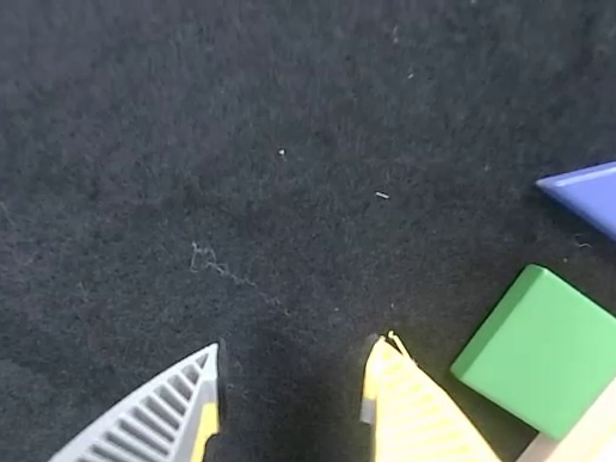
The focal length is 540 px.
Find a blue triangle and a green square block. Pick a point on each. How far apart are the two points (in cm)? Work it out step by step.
Blue triangle: at (605, 193), depth ~ 13.7 cm
Green square block: at (549, 349), depth ~ 14.0 cm
Offset across the image ~ 4.1 cm
Depth offset = 14.0 - 13.7 = 0.3 cm
Total distance = sqrt(offset across the image**2 + depth offset**2) = sqrt(4.1**2 + 0.3**2) = 4.1 cm
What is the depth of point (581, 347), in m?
0.140
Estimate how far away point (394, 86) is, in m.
0.132
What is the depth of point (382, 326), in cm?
14.7
